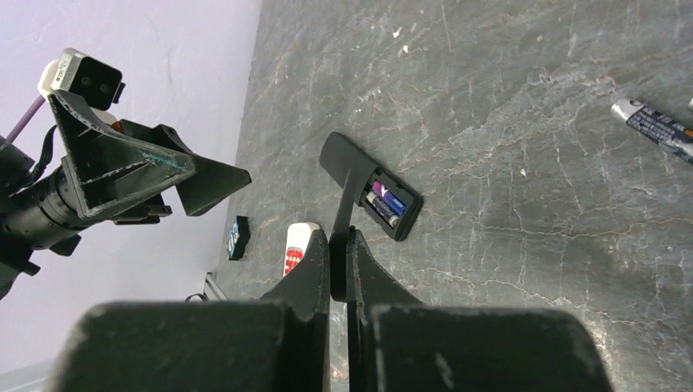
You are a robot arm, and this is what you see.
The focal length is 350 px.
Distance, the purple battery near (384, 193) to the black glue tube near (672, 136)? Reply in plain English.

Around 17.0cm.

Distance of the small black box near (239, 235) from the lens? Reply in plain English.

Depth: 56.9cm.

